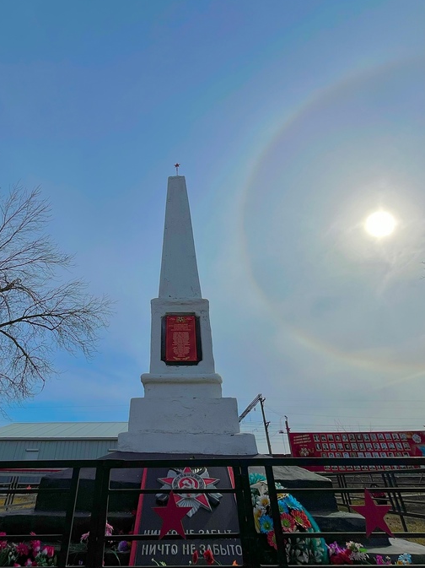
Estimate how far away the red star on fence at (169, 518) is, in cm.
250.8
